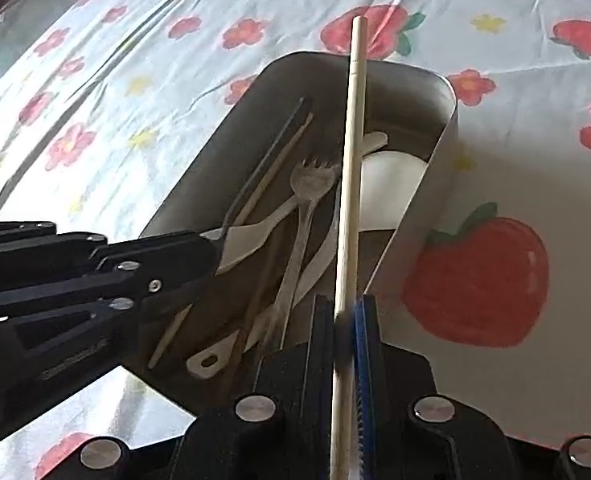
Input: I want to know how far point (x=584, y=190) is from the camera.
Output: Around 24.6 cm
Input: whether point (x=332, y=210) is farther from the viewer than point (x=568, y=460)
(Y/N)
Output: Y
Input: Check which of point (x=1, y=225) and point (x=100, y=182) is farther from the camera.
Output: Point (x=100, y=182)
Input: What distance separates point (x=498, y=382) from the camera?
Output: Around 21.3 cm
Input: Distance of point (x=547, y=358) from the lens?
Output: Around 21.0 cm
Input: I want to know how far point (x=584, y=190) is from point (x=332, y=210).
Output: Around 14.5 cm
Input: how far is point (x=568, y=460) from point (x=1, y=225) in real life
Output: Around 21.4 cm
